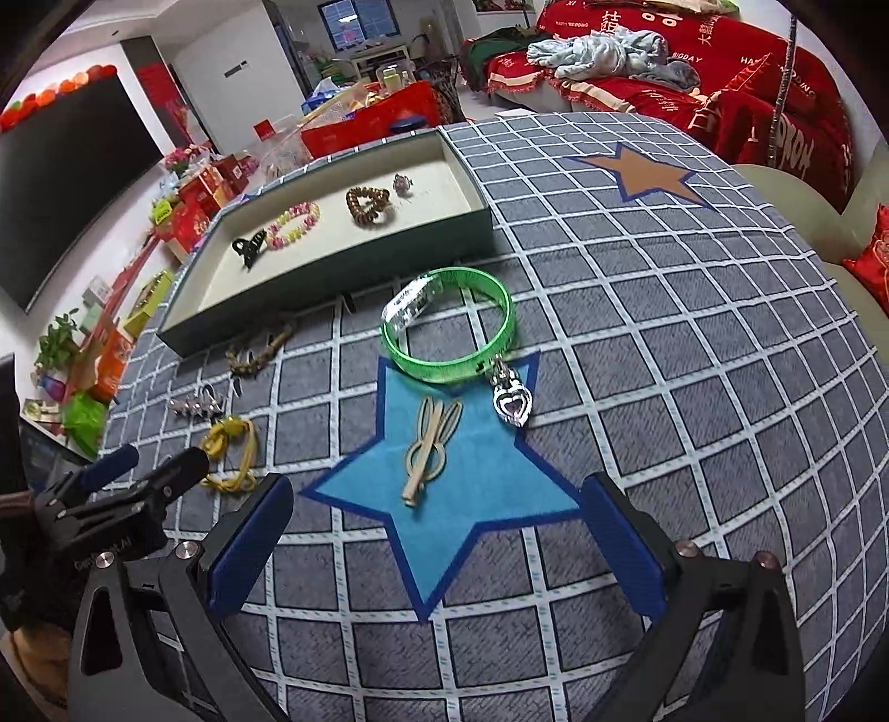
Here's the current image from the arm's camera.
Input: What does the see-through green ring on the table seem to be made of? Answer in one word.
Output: Plastic
Input: open gripper how much for the silver heart pendant at (512, 402), in centimetres?
Output: about 1.8 cm
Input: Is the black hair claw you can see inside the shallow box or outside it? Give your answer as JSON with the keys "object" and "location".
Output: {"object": "black hair claw", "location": "inside the shallow box"}
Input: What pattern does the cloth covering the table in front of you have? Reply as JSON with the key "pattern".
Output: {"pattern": "grid"}
